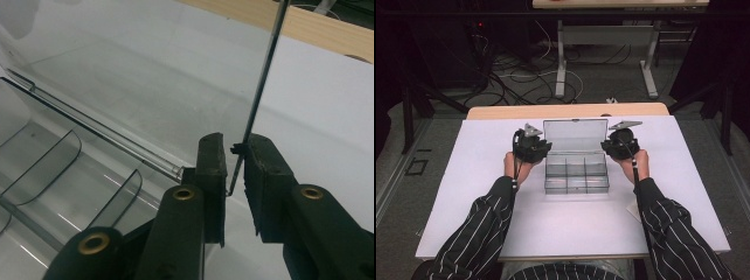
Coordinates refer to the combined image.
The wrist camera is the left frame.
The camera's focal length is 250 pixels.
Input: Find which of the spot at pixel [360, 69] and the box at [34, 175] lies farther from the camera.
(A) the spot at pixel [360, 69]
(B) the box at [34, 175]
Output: A
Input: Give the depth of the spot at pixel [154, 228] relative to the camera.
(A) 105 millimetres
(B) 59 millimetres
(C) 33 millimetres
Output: B
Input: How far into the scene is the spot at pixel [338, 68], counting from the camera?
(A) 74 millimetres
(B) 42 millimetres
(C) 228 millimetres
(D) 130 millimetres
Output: C
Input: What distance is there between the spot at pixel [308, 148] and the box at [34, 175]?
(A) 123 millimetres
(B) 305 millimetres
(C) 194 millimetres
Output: C
